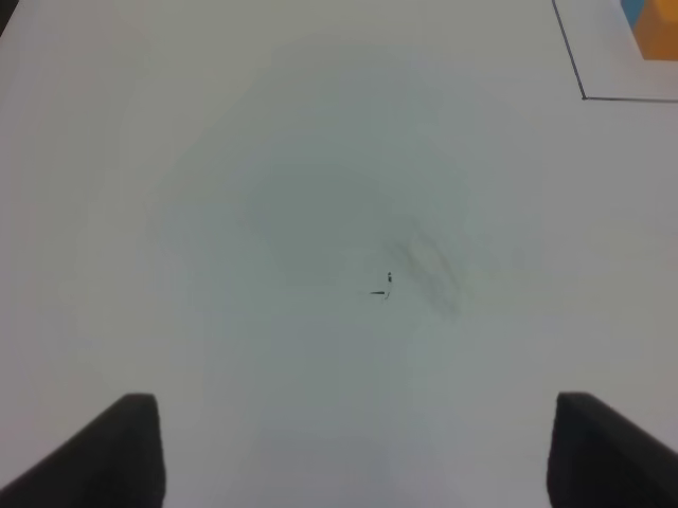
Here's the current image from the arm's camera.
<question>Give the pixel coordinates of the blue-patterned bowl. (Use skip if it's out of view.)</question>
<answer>skip</answer>
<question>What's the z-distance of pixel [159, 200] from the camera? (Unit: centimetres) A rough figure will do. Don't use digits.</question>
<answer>forty-four centimetres</answer>
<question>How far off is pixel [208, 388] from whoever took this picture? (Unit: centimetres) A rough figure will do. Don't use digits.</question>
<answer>thirty-seven centimetres</answer>
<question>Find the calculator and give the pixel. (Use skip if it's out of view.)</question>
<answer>skip</answer>
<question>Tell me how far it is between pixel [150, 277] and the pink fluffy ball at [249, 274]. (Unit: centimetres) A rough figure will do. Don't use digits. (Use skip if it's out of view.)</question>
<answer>skip</answer>
